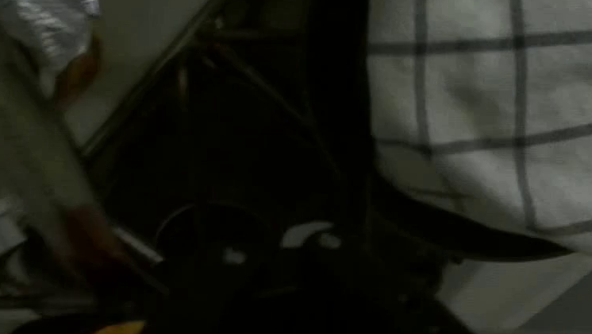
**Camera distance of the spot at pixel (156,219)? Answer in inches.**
Looks like 16.0 in.

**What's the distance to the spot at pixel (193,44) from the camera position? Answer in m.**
It's about 0.344 m away.

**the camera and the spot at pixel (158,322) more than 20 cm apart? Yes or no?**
no

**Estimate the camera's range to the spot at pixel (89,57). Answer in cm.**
I'd say 32.0 cm.

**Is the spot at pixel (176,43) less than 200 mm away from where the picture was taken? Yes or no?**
no

